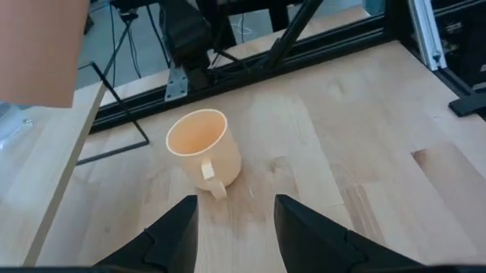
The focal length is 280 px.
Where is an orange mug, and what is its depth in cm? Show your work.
Pixel: (200, 141)
Endpoints: (184, 116), (232, 181)
Apparent size = √((232 − 184)² + (181 − 116)²) = 81 px
True size ≈ 11.4 cm
Distance = focal length × true size ÷ apparent size = 280 × 11.4 ÷ 81 = 39.4 cm
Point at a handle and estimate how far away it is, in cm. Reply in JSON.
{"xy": [215, 185], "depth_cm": 34.6}
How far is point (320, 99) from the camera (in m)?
0.47
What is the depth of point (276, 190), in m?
0.38
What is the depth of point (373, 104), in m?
0.42
